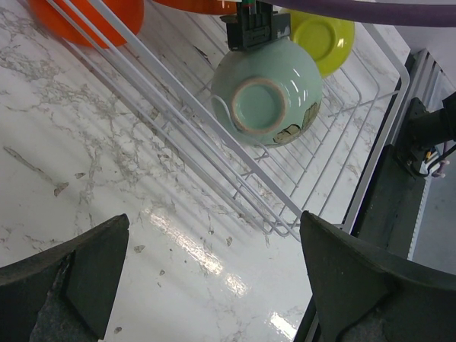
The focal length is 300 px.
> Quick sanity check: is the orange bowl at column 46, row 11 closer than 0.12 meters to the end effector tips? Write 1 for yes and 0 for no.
0
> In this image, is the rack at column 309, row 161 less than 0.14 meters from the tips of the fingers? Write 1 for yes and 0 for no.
0
